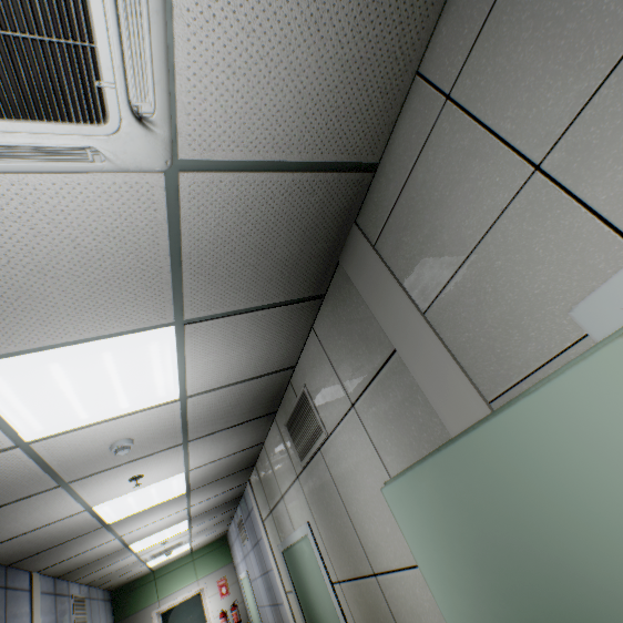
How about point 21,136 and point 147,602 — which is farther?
point 147,602

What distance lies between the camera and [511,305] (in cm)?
129

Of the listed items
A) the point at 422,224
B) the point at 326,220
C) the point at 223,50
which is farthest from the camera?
the point at 326,220

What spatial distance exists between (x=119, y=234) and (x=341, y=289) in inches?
52.1

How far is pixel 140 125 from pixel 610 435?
1688 millimetres

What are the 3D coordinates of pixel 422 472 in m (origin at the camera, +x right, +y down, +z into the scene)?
(0.51, 0.74, 1.62)

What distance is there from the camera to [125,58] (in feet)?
3.30

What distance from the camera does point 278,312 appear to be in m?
2.45

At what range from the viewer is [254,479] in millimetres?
5869

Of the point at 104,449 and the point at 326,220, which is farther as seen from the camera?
the point at 104,449

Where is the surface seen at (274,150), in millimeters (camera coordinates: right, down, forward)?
(-151, -670, 1473)

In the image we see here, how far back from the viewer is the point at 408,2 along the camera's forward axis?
1229 mm

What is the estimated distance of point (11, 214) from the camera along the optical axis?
127 cm

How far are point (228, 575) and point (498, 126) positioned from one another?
12469mm

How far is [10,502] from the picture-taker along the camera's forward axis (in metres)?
3.04

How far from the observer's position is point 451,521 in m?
1.51

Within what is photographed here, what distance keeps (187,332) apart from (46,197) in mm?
1082

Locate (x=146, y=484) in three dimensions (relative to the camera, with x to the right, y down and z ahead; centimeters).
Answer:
(-185, 196, 411)

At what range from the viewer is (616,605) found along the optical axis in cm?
101

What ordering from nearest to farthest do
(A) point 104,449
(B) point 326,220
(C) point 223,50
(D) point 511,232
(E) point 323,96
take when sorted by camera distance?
1. (C) point 223,50
2. (D) point 511,232
3. (E) point 323,96
4. (B) point 326,220
5. (A) point 104,449

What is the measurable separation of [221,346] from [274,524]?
13.0ft

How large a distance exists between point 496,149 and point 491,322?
64cm
